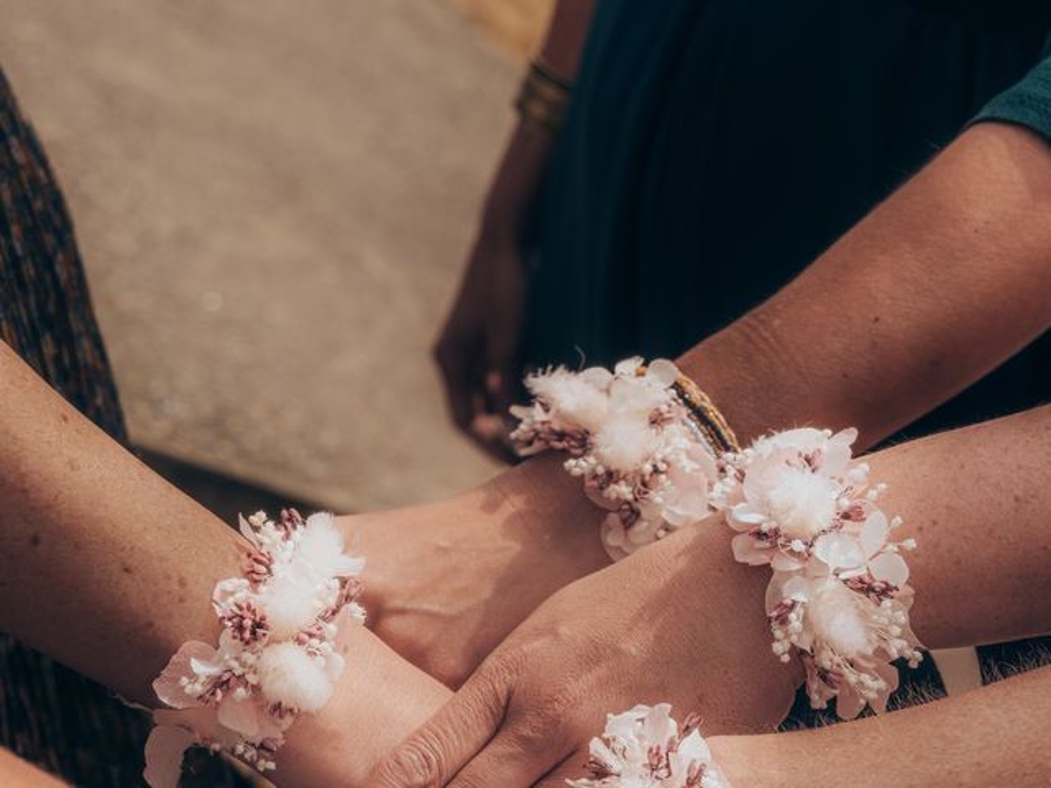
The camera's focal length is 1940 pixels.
- true-size winner the white flower at (572, 398) vs the flower cluster at (823, 563): the flower cluster
- the flower cluster at (823, 563) aperture needed: 4.3 centimetres
- the flower cluster at (823, 563) z-depth: 54.3 centimetres
- true distance the white flower at (572, 398) to the flower cluster at (823, 563): 10.5 centimetres
